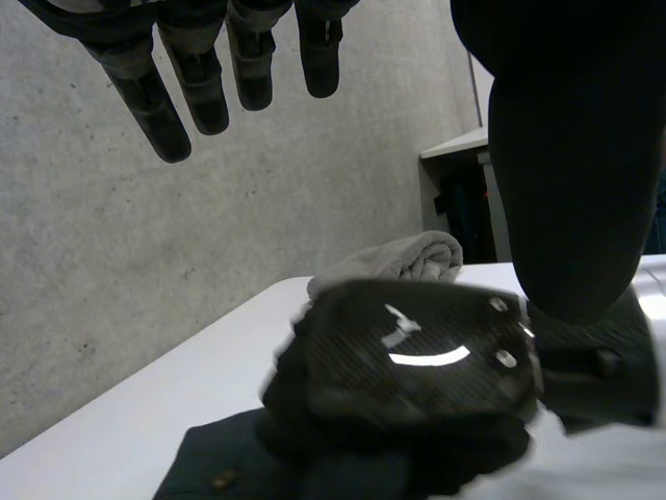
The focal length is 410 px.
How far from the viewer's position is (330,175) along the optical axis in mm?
1149

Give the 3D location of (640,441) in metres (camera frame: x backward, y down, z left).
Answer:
(-0.293, 0.136, -0.222)

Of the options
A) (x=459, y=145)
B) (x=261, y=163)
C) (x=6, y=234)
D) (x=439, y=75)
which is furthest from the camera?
(x=439, y=75)

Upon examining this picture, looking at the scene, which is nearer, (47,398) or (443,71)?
(47,398)

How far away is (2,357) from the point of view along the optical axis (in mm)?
516

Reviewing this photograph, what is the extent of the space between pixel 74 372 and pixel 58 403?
0.143 ft

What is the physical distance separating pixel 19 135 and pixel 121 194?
0.494 ft

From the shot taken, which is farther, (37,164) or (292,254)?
(292,254)

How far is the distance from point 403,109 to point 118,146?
1183 millimetres

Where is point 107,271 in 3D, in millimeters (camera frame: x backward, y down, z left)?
(-632, 28, 352)

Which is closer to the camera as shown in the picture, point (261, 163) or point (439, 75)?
point (261, 163)

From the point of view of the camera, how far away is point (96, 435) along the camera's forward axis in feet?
1.618

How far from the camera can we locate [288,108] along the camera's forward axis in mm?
1023

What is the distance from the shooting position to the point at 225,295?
0.819m

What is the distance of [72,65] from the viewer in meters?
0.610

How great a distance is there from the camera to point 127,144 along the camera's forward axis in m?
0.673

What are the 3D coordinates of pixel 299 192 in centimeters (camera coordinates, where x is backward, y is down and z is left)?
(-103.5, -15.5, 8.8)

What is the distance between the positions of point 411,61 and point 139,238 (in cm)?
143.4

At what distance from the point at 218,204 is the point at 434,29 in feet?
5.529

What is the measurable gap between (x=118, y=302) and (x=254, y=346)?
23.0 centimetres

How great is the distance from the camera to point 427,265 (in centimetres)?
61.9

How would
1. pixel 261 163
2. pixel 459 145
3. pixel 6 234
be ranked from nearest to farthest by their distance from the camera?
pixel 6 234 < pixel 261 163 < pixel 459 145

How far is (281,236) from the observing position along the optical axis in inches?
38.14
